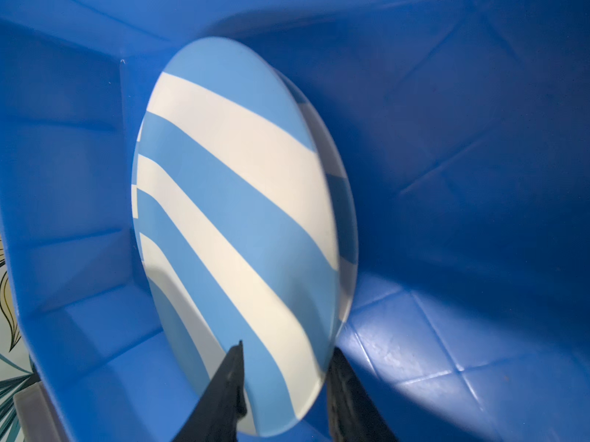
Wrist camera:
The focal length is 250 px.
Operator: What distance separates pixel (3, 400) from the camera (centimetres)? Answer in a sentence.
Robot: Pixel (3, 400) has a depth from the camera of 52.4 cm.
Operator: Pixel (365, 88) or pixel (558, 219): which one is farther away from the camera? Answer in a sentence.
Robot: Comparing pixel (365, 88) with pixel (558, 219), the object at greater depth is pixel (365, 88).
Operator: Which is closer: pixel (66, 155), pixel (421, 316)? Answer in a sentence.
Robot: When pixel (66, 155) and pixel (421, 316) are compared by distance to the camera, the closer is pixel (421, 316).
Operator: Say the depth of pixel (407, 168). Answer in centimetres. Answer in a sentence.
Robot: Pixel (407, 168) appears at a camera distance of 10.8 cm.
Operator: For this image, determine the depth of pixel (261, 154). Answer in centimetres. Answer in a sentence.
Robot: Pixel (261, 154) appears at a camera distance of 10.6 cm.
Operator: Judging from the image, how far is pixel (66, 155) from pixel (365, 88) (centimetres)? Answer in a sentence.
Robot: The distance separating pixel (66, 155) and pixel (365, 88) is roughly 24.7 cm.
